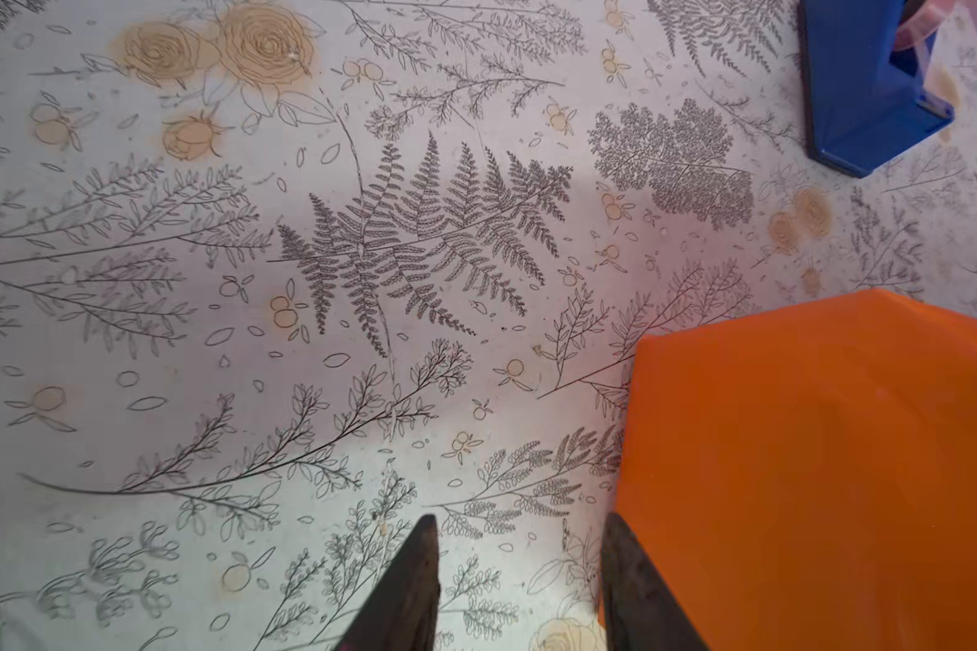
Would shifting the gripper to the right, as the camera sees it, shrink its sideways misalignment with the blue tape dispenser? yes
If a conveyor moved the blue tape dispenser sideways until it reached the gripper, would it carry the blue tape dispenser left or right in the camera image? left
